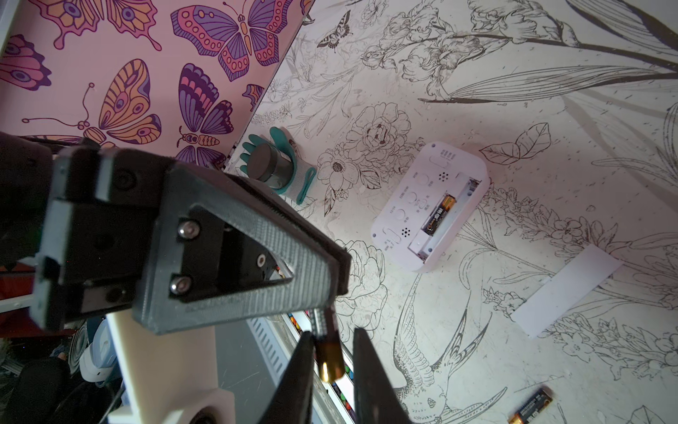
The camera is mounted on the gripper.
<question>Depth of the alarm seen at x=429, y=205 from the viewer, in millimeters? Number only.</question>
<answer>264</answer>
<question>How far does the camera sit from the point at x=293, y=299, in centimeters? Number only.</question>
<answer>8.3</answer>
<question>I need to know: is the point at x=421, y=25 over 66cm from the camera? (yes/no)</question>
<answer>No</answer>
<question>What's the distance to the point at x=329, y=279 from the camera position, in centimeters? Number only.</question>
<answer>8.0</answer>
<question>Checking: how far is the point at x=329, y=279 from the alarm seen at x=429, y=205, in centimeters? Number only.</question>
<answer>21.4</answer>
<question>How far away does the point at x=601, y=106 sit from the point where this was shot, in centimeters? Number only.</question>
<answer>23.7</answer>
